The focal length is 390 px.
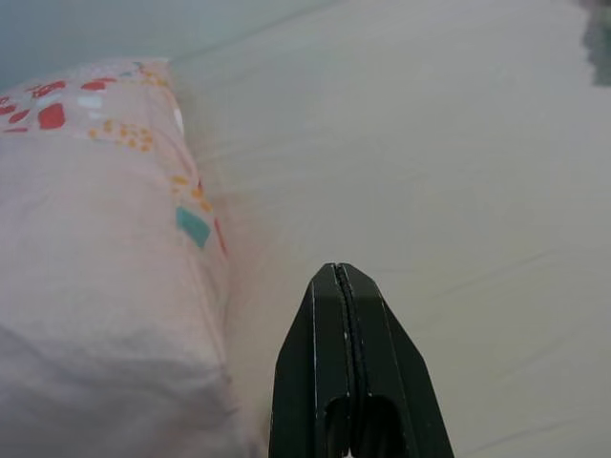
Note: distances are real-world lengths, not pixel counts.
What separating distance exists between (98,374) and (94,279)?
0.142 feet

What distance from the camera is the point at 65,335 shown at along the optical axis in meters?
0.157

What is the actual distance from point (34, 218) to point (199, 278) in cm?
9.1

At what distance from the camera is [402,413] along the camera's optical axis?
64mm

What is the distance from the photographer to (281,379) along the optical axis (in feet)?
0.233

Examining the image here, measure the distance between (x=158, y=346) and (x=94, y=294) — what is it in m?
0.038

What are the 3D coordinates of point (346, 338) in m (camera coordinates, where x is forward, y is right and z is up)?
(0.076, 0.008, -0.022)

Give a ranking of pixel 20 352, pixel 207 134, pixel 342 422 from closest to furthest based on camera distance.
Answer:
pixel 342 422 → pixel 20 352 → pixel 207 134

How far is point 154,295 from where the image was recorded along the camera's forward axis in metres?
0.183

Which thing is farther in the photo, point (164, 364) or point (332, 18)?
point (332, 18)

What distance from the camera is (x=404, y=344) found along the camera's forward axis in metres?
0.076

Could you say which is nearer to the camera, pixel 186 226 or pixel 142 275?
pixel 142 275

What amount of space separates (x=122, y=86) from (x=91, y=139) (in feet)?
0.551

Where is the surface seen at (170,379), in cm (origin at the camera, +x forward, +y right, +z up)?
(16.3, -5.7, -6.4)

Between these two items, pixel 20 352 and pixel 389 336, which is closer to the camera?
pixel 389 336

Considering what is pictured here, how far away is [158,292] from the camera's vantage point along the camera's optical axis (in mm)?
186

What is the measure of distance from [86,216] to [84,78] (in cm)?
29.3

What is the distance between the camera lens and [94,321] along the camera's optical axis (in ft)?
0.533

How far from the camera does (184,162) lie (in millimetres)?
365

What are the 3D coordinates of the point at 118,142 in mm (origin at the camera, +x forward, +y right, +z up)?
(312, -151, 68)

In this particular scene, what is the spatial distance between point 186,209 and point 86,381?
14.4cm

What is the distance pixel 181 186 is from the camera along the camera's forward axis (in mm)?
308

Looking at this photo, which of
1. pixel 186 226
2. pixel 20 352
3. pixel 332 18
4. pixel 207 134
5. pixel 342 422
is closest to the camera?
pixel 342 422
